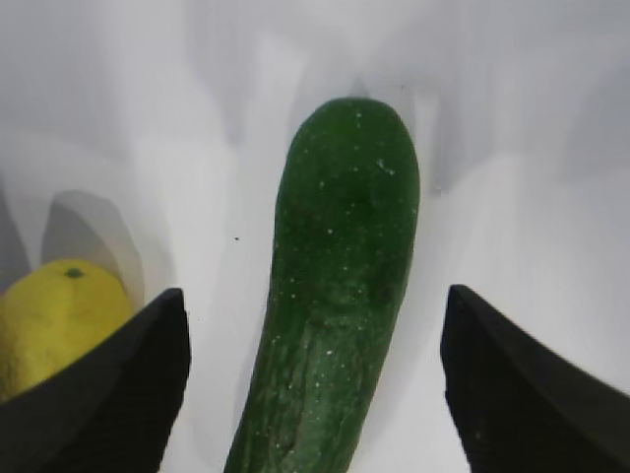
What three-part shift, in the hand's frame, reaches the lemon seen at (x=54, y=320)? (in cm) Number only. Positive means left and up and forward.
+8.7, -2.7, +4.0
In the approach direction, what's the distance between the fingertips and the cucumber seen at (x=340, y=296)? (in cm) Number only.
1.4
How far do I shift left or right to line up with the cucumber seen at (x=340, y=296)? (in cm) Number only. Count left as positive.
-0.8
